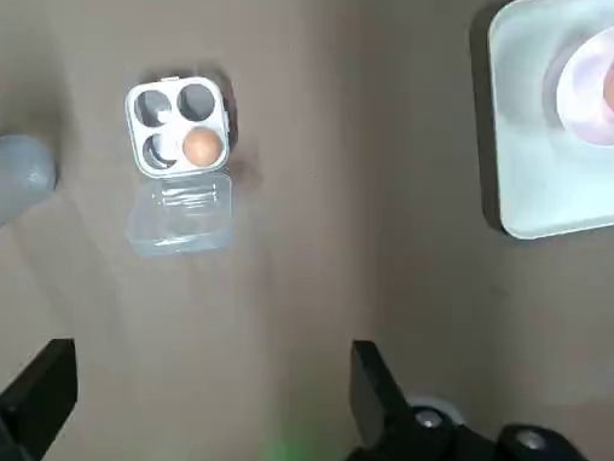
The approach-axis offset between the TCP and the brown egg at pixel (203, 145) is 0.337 meters.
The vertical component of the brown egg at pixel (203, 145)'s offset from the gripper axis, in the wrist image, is 0.060 meters up.
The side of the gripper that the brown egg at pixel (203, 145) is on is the left.
